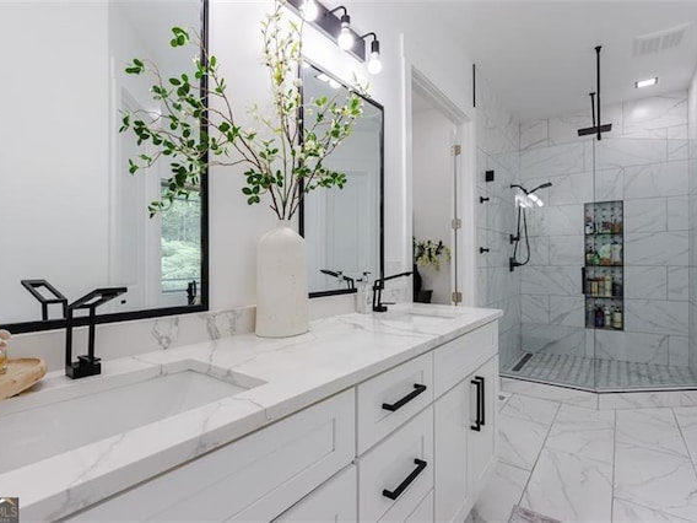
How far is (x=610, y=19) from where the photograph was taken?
2.54 meters

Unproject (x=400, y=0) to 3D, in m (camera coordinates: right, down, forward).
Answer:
(0.28, -1.42, 2.12)

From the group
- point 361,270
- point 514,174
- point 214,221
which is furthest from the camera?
point 514,174

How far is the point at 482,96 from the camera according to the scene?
128 inches

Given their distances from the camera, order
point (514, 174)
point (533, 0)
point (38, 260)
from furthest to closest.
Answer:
point (514, 174), point (533, 0), point (38, 260)

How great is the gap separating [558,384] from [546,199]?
2.01 meters

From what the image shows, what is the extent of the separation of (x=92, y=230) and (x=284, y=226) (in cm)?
52

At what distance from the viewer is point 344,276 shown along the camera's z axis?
1.69m

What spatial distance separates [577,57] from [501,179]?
1058 millimetres

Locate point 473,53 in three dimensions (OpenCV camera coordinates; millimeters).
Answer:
(921, -1546, 2922)

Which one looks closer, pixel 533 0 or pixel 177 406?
pixel 177 406

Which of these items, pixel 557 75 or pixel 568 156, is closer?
pixel 557 75

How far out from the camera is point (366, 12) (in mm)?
1878

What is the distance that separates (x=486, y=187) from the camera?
129 inches

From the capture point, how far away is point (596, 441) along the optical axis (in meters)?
2.30

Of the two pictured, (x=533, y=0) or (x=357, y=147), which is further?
(x=533, y=0)

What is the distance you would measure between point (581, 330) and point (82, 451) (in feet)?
14.4

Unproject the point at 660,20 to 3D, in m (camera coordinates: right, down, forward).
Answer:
(1.99, -1.54, 2.56)

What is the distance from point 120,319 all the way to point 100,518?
58cm

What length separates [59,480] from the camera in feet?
1.32

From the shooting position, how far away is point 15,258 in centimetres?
75

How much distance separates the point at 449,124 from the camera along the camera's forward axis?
3348mm

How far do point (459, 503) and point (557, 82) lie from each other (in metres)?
3.47
